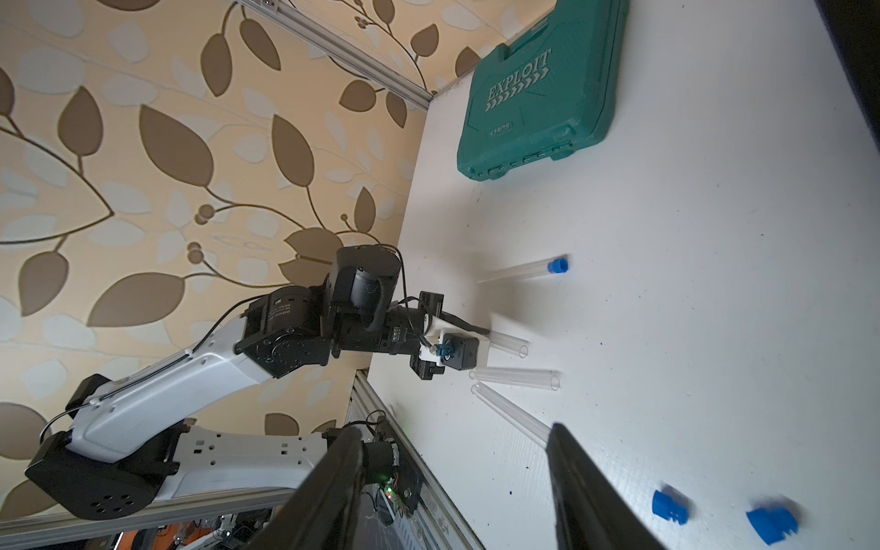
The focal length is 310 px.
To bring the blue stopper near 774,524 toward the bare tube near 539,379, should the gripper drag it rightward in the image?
no
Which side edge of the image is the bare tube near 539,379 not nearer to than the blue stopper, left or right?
right
